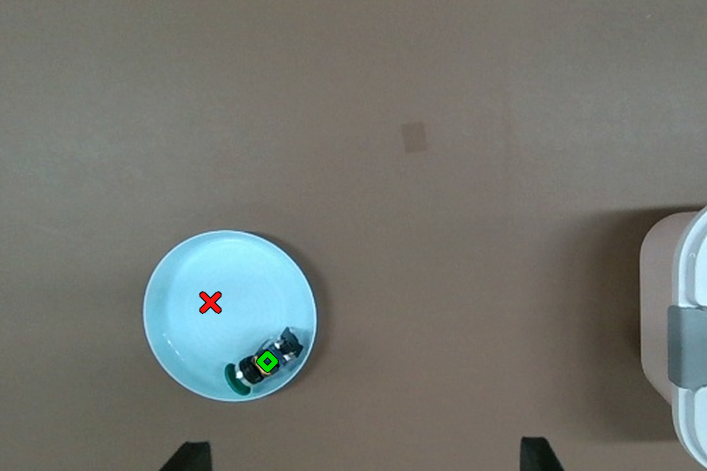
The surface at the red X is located forty-five centimetres from the end effector's fingertips.
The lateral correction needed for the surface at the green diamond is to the left.
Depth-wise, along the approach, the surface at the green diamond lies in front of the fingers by thirty-six centimetres.
